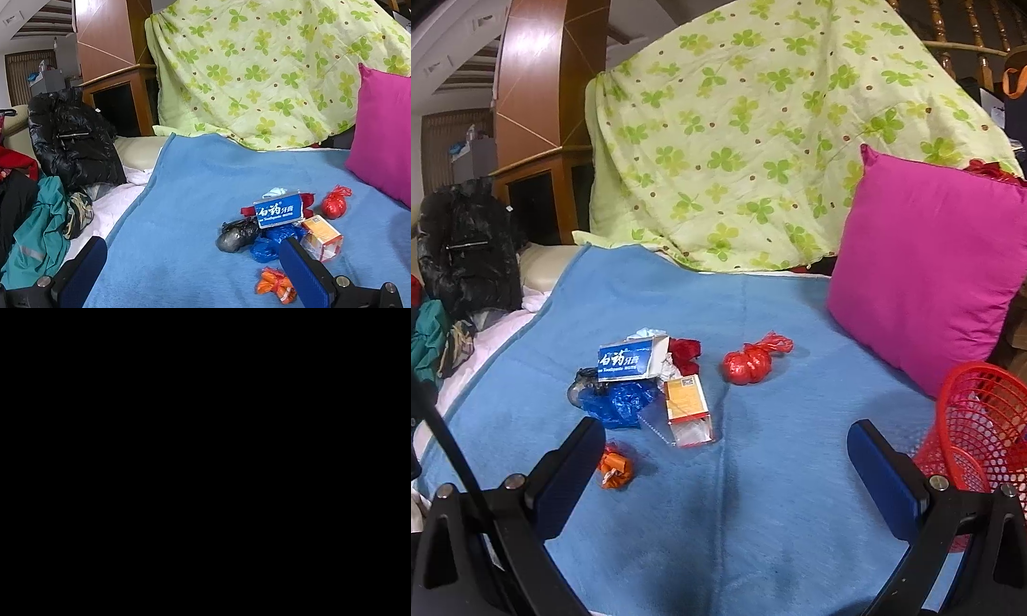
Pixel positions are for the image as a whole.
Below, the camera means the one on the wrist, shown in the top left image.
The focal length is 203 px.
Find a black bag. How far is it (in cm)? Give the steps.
Location: (236, 236)
Opposite edges: (215, 241), (260, 229)
Apparent span = √((260 − 215)² + (241 − 229)²) = 47 px
Real span ≈ 9.2 cm
Depth = focal length × real span / apparent span = 203 × 9.2 / 47 = 39.7 cm
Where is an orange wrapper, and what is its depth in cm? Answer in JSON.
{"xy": [276, 285], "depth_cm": 27.6}
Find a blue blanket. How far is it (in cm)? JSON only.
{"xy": [192, 217], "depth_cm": 49.7}
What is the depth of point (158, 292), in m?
0.323
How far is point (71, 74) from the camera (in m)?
3.478
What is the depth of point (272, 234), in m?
0.336
